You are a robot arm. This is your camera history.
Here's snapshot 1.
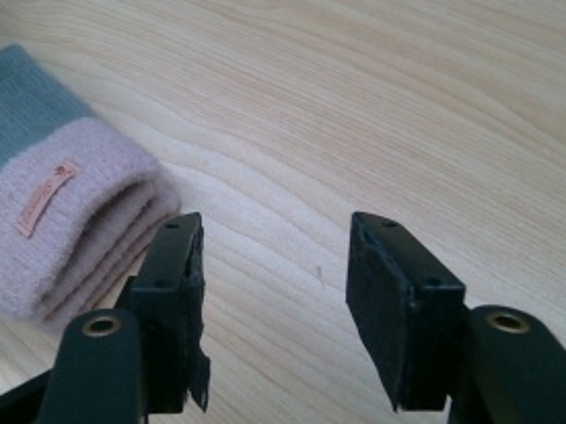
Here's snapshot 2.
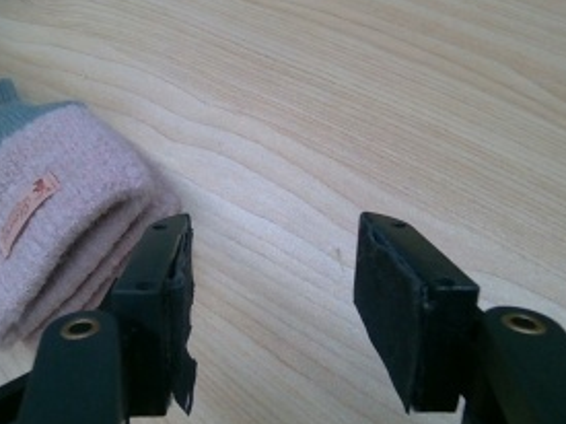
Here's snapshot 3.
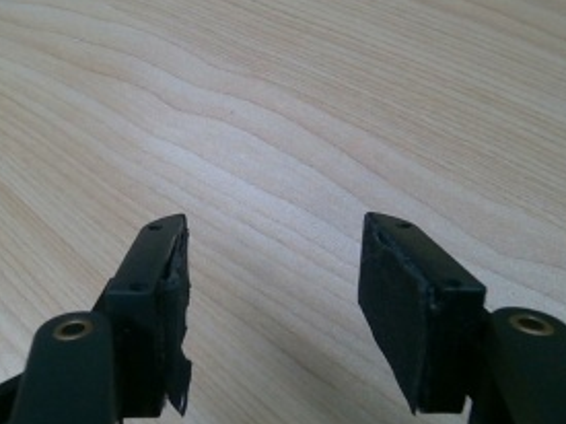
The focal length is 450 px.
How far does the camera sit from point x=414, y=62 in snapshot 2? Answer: roughly 9.3 inches
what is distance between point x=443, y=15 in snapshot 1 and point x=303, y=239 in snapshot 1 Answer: roughly 6.8 inches
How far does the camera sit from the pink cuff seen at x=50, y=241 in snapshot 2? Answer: roughly 5.6 inches
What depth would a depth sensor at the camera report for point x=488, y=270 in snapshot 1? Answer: roughly 7.6 inches
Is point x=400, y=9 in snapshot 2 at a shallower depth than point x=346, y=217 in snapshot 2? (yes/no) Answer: no
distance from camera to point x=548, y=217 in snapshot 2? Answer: roughly 7.5 inches
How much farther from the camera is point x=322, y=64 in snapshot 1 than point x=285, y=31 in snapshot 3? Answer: 1.9 inches
